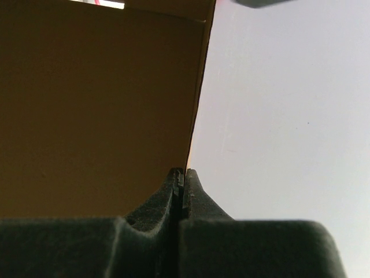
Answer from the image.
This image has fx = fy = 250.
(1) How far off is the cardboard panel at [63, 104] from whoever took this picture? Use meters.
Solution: It's about 0.192 meters away.
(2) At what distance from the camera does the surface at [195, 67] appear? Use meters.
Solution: That's 0.173 meters.
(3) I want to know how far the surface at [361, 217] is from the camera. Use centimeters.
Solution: Close to 58.3 centimeters.
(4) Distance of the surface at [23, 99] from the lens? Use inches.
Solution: Around 7.6 inches.
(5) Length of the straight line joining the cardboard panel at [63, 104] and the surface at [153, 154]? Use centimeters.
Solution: My estimate is 7.8 centimeters.
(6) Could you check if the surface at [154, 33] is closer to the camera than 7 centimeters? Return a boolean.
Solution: False
